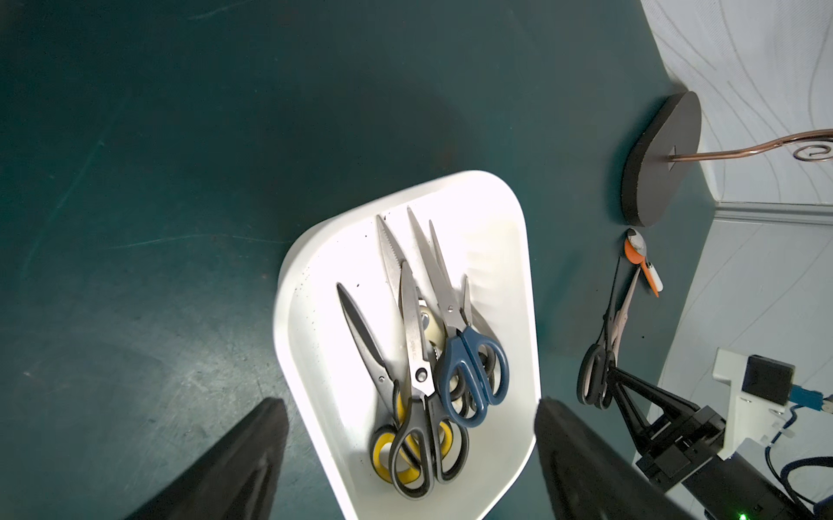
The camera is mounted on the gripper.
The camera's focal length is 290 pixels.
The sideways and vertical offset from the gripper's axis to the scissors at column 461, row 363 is 1.5 in to the right and 3.3 in down.
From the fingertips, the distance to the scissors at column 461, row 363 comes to 5.4 in.
